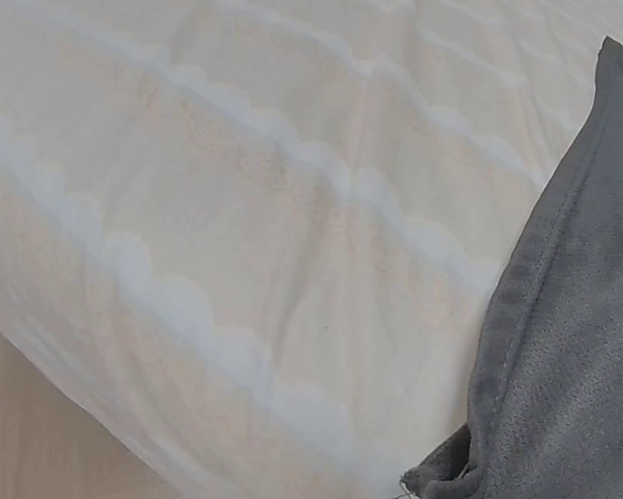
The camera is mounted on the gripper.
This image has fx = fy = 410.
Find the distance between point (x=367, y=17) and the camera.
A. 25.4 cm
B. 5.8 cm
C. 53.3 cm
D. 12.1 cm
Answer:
A
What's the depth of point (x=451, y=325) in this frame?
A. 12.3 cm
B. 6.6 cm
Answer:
A
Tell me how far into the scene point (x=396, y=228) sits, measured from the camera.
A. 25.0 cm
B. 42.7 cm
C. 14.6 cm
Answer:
C
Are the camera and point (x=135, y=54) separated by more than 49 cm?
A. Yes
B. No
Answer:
B
